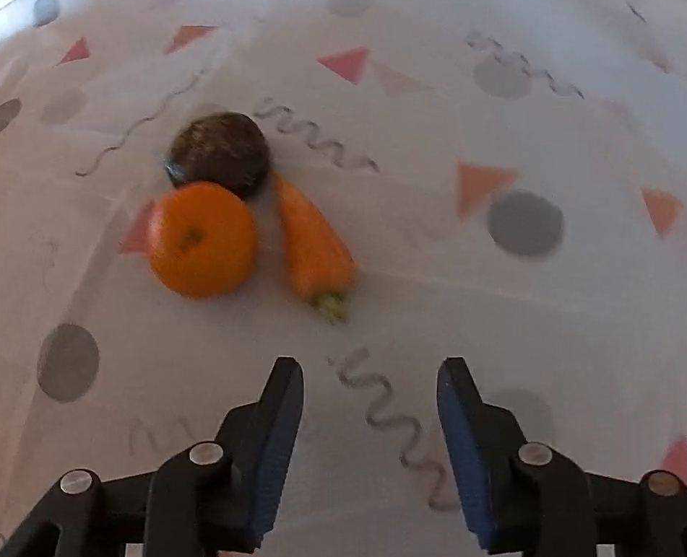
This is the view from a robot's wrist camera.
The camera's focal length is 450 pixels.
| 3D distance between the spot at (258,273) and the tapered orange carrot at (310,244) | 1in |
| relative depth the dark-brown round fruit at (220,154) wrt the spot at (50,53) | -3in |
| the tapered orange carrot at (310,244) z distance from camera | 6in |
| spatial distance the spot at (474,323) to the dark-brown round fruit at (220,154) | 4in |
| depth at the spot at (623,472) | 5in |
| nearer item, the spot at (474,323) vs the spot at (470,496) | The spot at (470,496) |
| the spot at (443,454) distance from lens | 5in |
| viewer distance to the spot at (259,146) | 6in |
